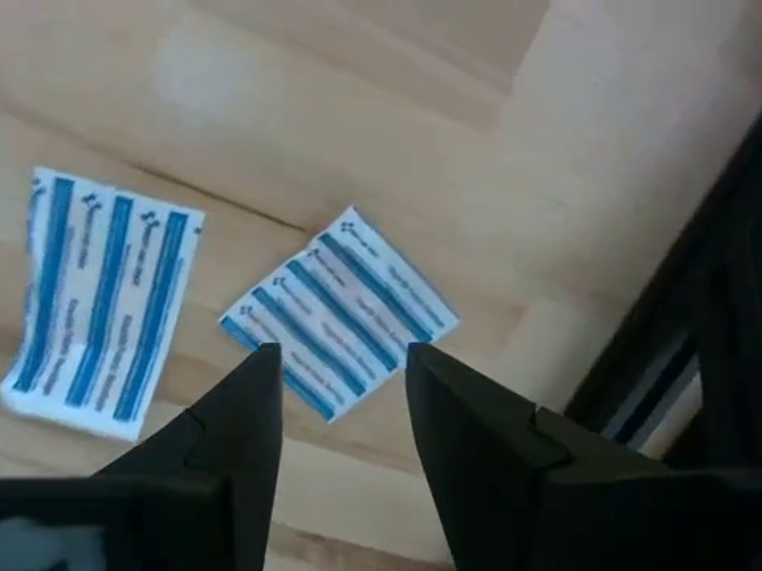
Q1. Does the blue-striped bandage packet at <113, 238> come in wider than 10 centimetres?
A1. No.

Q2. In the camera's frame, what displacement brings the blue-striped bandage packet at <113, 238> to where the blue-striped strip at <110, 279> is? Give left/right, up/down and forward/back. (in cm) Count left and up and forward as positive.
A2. 0.3, -1.4, 0.5

